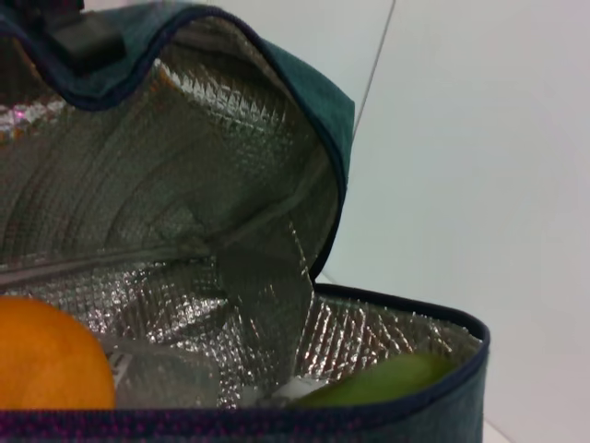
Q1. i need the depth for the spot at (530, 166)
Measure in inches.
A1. 14.0 inches

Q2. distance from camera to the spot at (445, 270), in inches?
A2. 16.7 inches

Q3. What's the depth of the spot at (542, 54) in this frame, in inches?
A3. 13.6 inches

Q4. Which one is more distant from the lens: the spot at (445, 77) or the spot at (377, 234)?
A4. the spot at (377, 234)

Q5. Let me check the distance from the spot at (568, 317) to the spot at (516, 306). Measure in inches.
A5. 1.4 inches

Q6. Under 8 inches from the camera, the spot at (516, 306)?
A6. nope

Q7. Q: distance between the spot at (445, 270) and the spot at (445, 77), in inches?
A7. 5.6 inches

